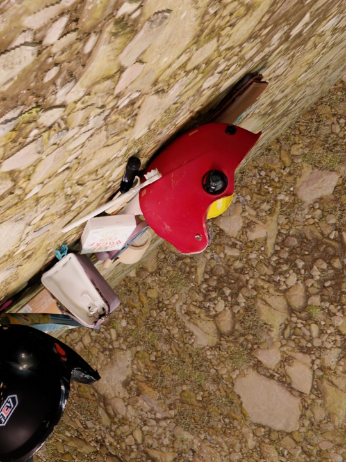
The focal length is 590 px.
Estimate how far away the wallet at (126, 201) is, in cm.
105.3
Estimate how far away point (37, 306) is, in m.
1.34
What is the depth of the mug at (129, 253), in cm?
148.0
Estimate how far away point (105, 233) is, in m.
1.09
